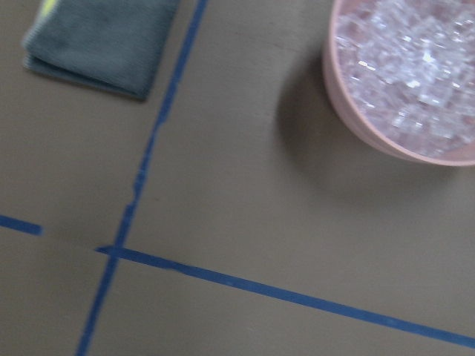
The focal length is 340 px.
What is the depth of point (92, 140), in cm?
32.0
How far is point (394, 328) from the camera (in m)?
0.347
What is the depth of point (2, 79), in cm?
31.4
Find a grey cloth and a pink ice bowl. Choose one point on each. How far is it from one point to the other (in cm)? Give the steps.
Grey cloth: pixel (104, 40), depth ≈ 32.7 cm
Pink ice bowl: pixel (405, 70), depth ≈ 32.9 cm
Difference across the image ≈ 29.0 cm
Depth difference = 32.9 - 32.7 = 0.2 cm
Distance = √(difference across the image² + depth difference²) = √(29.0² + 0.2²) = 29.0 cm
